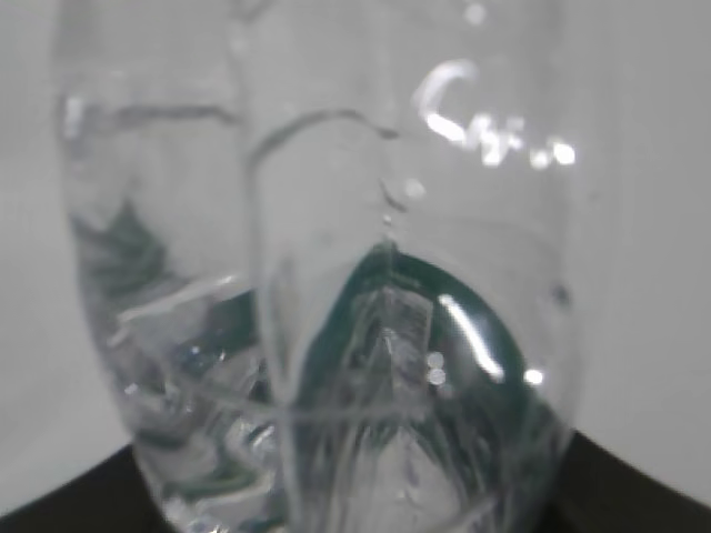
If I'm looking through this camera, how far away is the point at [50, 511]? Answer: 2.4 in.
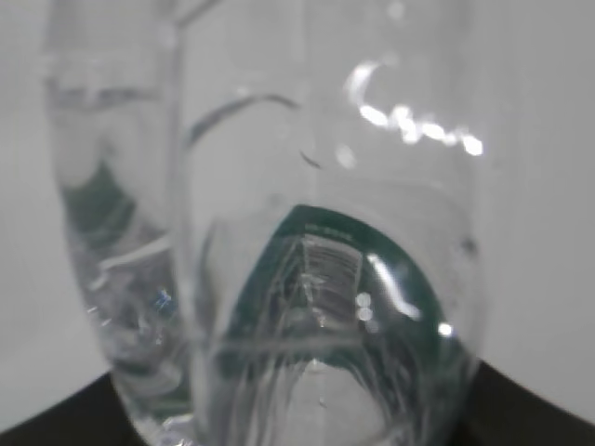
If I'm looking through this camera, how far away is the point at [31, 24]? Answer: 8.1 in.
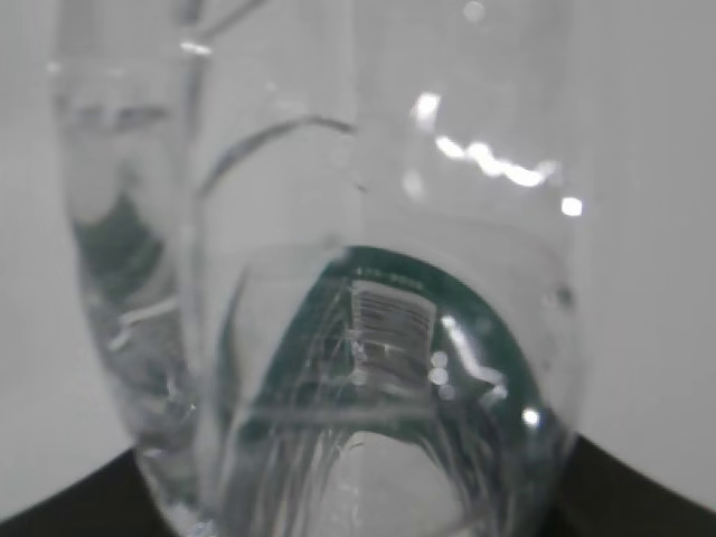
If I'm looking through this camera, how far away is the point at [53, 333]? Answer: 8.9 in.
